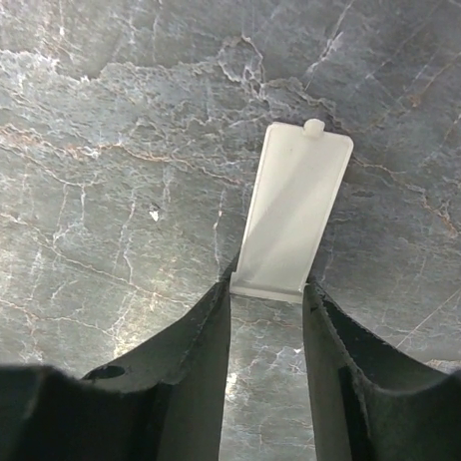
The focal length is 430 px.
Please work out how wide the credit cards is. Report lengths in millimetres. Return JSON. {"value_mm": null}
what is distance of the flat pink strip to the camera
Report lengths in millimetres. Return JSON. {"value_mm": null}
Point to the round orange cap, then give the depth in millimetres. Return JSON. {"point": null, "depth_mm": null}
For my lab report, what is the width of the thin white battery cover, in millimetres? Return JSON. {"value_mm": 24}
